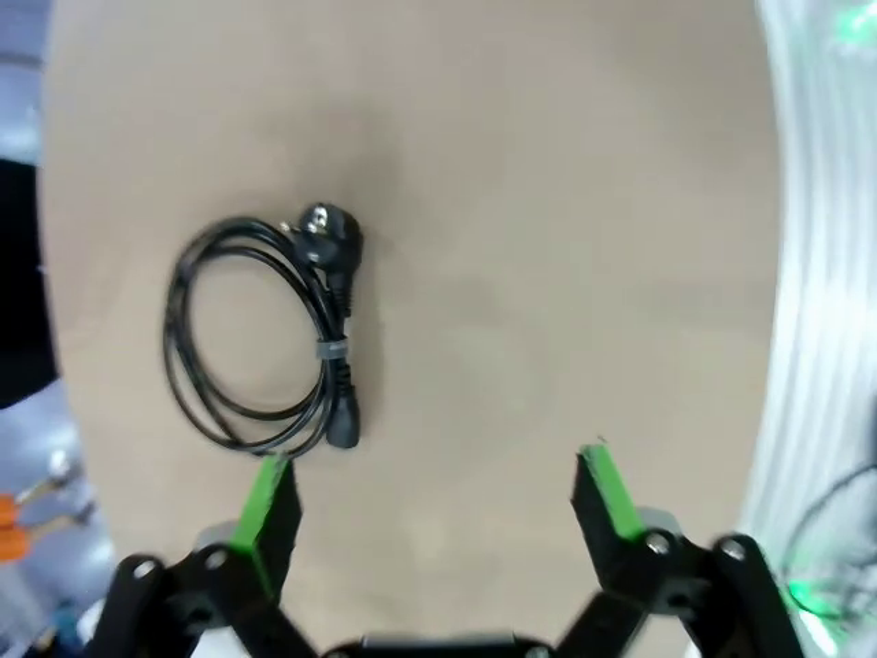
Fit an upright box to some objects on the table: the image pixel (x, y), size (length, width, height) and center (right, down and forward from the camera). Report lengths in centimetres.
1. coiled black power cable: [319, 258], [17.8, 17.4, 3.7], [-13.1, 1.2, 31.6] cm

